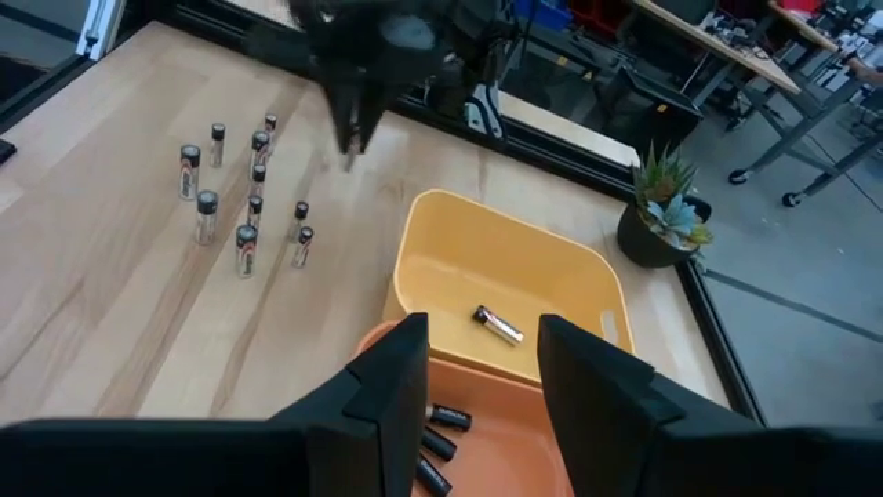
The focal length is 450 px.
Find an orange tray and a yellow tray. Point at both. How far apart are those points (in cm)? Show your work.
Orange tray: at (507, 463), depth: about 33.0 cm
Yellow tray: at (479, 260), depth: about 42.4 cm
Offset across the image: about 14.9 cm
Depth offset = 42.4 - 33.0 = 9.4 cm
Distance = sqrt(offset across the image^2 + depth offset^2) = sqrt(14.9^2 + 9.4^2) = 17.6 cm
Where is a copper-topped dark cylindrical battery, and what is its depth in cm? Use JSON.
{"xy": [255, 202], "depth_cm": 34.3}
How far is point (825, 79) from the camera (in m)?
2.965
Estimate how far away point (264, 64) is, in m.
0.531
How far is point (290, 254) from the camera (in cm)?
37.7
